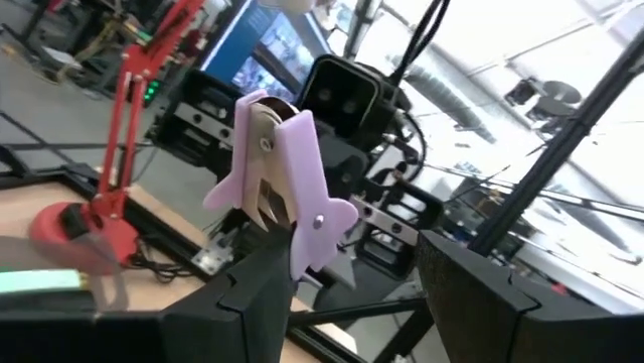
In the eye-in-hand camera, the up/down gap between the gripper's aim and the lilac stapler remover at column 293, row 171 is 3.1 centimeters up.
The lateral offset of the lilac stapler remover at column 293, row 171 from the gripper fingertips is 1.8 centimeters to the left.
